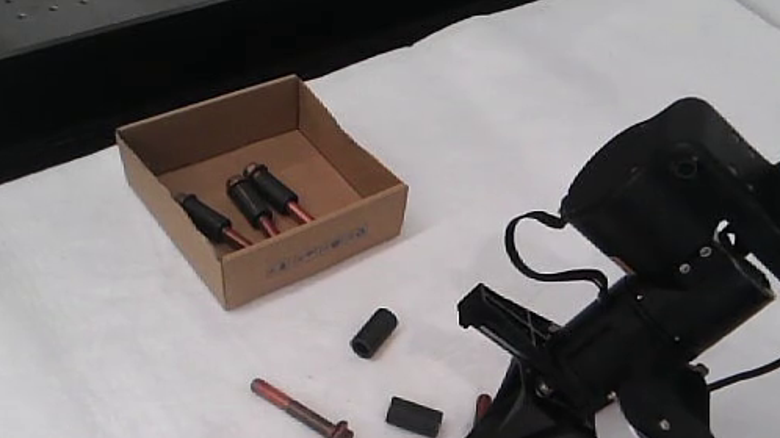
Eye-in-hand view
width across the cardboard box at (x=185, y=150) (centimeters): 16
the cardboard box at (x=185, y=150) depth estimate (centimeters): 60
